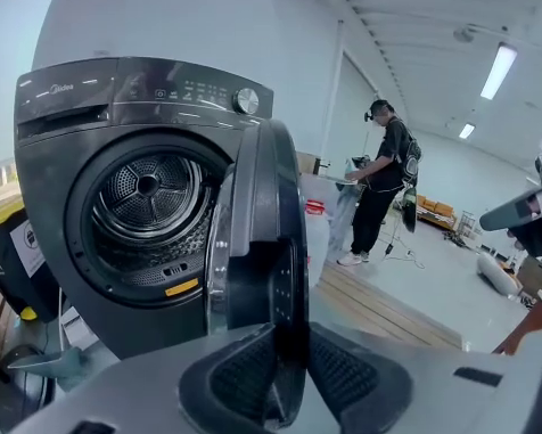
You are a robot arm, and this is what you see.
Operator: Where in the image do you see the perforated drum, and how far from the camera (in cm)? Don't guess: give "N/A" if it isn't shown.
Robot: <147, 189>, 70.1 cm
Operator: Need to know the nearer one: point <311, 253> or point <375, 169>. Answer in a sentence.
Robot: Of point <311, 253> and point <375, 169>, nearest the camera position is point <311, 253>.
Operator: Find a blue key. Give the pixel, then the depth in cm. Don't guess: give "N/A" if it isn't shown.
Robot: N/A
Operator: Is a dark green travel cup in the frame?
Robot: no
